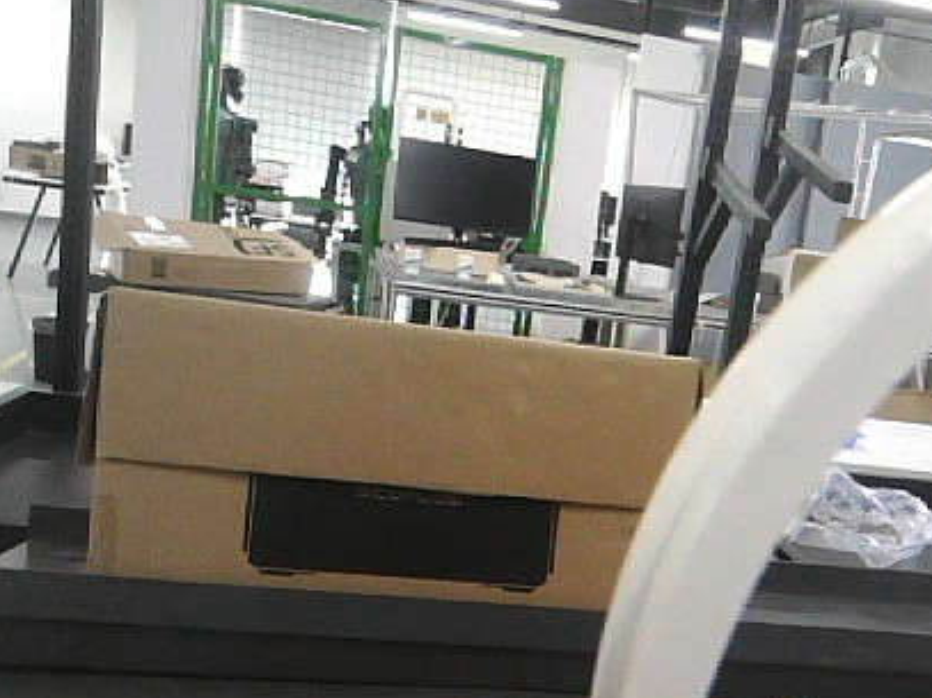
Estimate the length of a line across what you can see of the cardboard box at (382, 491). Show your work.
Actual span: about 20.8 cm
Opposite edges: (370, 591), (402, 325)
Span in pixels = sqrt((402 - 370)^2 + (591 - 325)^2) = 268 px
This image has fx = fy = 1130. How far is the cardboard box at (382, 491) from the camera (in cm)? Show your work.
Depth = focal length * actual span / span in pixels = 1130 * 20.8 / 268 = 87.7 cm
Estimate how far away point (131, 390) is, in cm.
81.5
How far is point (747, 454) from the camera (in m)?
0.09
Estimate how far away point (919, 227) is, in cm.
8.5
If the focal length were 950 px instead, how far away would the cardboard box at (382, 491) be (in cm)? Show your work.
Depth = focal length * actual span / span in pixels = 950 * 20.8 / 268 = 73.7 cm
